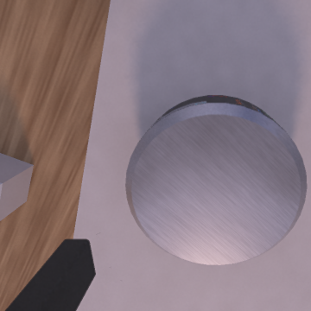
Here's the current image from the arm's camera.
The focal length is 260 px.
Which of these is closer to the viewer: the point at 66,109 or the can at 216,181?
the can at 216,181
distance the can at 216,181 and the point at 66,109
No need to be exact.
94 millimeters
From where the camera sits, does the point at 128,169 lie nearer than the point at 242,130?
no
